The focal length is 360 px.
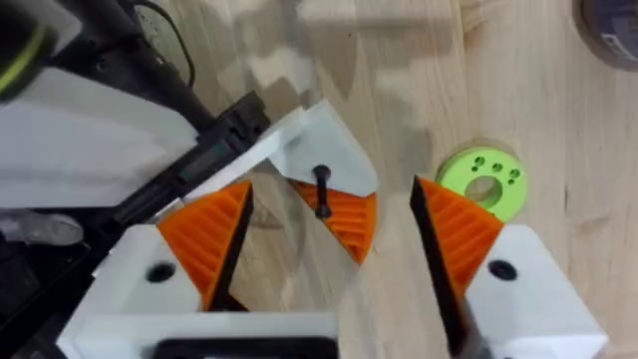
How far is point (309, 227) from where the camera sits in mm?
410

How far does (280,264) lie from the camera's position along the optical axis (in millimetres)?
428

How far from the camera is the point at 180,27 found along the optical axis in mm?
341

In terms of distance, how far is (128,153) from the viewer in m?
0.16

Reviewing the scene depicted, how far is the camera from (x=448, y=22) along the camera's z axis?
1.094 feet

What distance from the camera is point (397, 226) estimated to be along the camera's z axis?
1.333 feet

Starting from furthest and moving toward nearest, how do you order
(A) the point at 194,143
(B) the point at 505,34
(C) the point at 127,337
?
1. (B) the point at 505,34
2. (A) the point at 194,143
3. (C) the point at 127,337

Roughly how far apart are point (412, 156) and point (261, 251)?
201 millimetres

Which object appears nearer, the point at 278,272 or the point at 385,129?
the point at 385,129

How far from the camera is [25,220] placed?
1.36m

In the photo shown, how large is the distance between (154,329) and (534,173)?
0.39 m

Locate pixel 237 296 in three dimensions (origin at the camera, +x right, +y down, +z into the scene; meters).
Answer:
(-0.104, 0.149, 0.445)

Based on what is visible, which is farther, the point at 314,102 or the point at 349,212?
the point at 314,102

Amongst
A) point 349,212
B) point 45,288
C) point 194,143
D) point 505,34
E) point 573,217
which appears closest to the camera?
point 194,143

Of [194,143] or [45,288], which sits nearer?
[194,143]

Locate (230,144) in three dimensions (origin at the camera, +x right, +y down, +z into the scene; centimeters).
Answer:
(-4.6, -1.5, 18.2)

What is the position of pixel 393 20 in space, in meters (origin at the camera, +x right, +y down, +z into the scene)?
(0.064, -0.141, 0.334)

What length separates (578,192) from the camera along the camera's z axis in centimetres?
38.7

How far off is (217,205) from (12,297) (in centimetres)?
201.8

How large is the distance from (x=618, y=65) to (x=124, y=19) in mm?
411

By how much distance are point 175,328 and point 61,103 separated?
84 mm

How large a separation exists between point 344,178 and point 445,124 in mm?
206

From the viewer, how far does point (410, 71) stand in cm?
34.9
